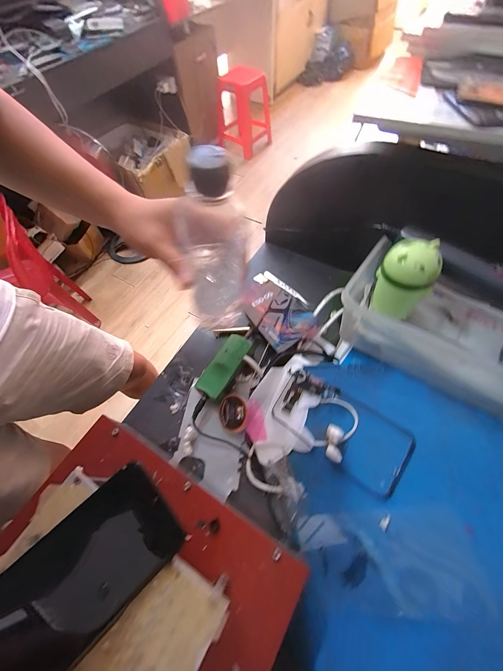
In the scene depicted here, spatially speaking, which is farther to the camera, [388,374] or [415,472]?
[388,374]

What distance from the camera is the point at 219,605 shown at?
18.2 centimetres

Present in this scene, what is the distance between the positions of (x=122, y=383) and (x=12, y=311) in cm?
27.0

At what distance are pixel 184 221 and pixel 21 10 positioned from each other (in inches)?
74.09

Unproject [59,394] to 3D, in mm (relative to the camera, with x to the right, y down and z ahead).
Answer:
(-375, 115, 524)

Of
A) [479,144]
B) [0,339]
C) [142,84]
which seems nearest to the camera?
[479,144]

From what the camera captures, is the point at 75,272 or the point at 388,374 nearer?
the point at 388,374

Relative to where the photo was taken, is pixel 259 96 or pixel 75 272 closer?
pixel 75 272

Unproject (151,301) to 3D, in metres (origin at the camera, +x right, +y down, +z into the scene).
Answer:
(-0.563, -0.193, 1.502)

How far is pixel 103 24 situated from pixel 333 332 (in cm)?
183.6

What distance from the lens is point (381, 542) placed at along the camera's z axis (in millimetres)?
253

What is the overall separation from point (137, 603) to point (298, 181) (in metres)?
0.51

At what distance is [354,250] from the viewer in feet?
1.53

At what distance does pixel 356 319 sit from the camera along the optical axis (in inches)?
13.33

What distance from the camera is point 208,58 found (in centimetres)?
180.4

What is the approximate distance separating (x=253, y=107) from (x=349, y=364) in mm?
2471

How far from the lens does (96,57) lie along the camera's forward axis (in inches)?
64.32

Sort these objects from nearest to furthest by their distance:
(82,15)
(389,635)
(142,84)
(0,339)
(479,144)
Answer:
(389,635) < (479,144) < (0,339) < (82,15) < (142,84)

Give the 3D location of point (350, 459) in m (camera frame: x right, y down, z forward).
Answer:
(0.107, 0.135, 0.290)

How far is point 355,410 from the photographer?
310 millimetres

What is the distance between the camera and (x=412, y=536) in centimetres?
24.1

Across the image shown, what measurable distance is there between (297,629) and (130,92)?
2.48 meters

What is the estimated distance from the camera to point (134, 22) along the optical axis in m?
1.39
